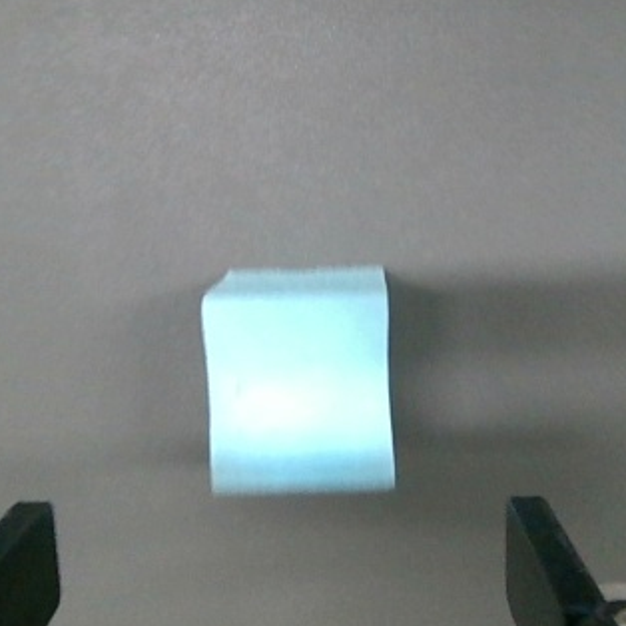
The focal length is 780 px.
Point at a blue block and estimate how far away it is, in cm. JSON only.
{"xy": [294, 337], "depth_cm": 23.5}
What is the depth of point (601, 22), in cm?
28.1
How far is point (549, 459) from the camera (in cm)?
29.7
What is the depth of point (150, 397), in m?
0.298
